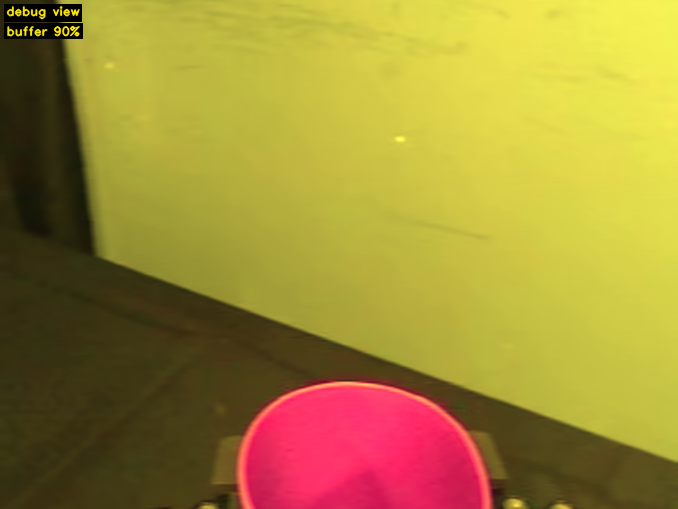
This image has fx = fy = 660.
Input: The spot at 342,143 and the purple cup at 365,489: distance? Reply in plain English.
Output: 22.3 inches
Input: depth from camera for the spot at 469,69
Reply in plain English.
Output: Roughly 24.5 inches.
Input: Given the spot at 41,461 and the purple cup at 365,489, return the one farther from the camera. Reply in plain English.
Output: That would be the spot at 41,461.
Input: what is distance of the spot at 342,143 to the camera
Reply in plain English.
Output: 28.3 inches from the camera.
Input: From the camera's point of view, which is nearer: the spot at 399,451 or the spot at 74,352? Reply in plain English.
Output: The spot at 399,451, by the look of it.
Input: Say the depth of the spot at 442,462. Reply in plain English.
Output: Estimated at 6.5 inches.
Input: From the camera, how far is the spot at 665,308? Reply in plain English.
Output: 24.8 inches.
